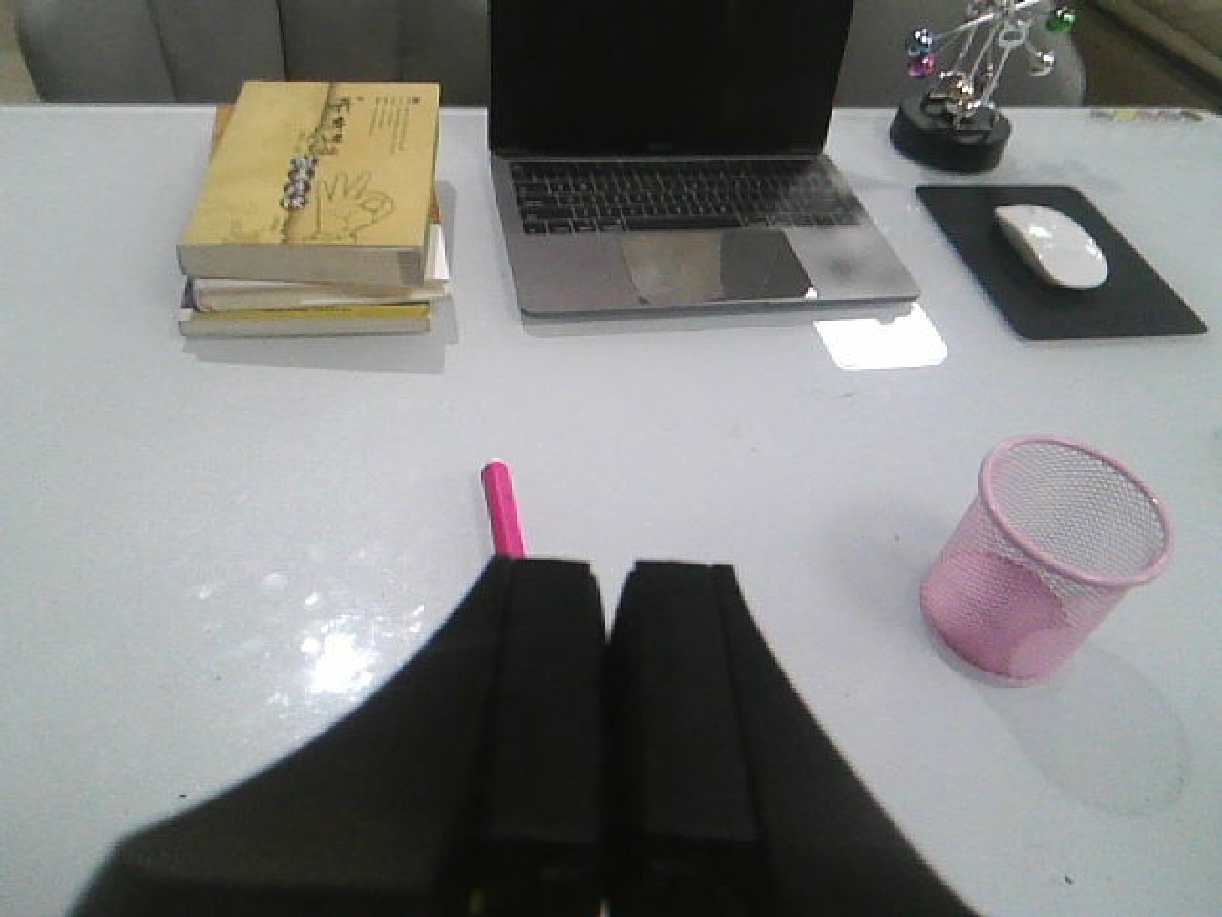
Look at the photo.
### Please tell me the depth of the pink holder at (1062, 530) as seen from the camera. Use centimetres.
The pink holder at (1062, 530) lies at roughly 49.3 centimetres from the camera.

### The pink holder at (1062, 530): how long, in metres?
At its longest, the pink holder at (1062, 530) measures roughly 0.121 metres.

